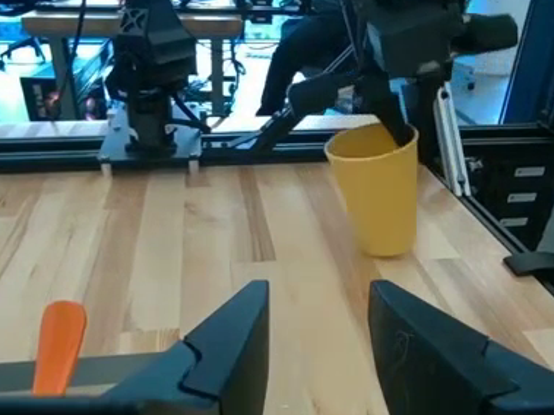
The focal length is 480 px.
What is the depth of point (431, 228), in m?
0.498
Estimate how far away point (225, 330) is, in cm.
7.8
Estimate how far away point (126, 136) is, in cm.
62.3
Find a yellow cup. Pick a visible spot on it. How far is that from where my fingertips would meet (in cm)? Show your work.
Where the fingertips would meet: pixel (323, 305), depth ~ 11.0 cm
Yellow cup: pixel (377, 187), depth ~ 40.3 cm
Ahead = object depth - fingertip depth = 40.3 - 11.0 = 29.3 cm
Right of the fingertips ~ 7.4 cm
Down from the fingertips ~ -4.8 cm
Straight-line distance = sqrt(ahead**2 + right**2 + down**2) = sqrt(29.3**2 + 7.4**2 + (-4.8)**2) = 30.6 cm
